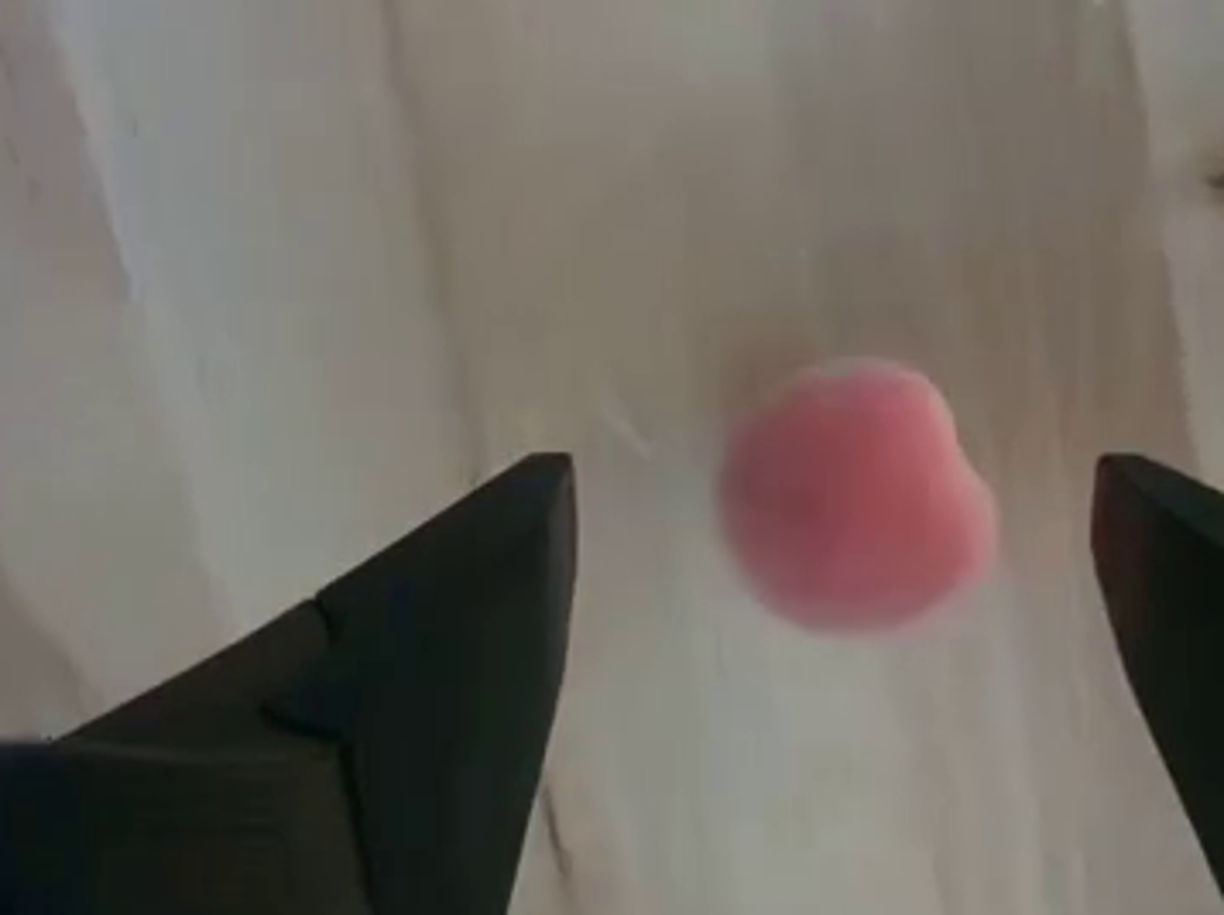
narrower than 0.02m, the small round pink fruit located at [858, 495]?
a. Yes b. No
b.
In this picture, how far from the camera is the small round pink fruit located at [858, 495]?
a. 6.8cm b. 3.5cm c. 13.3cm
c.
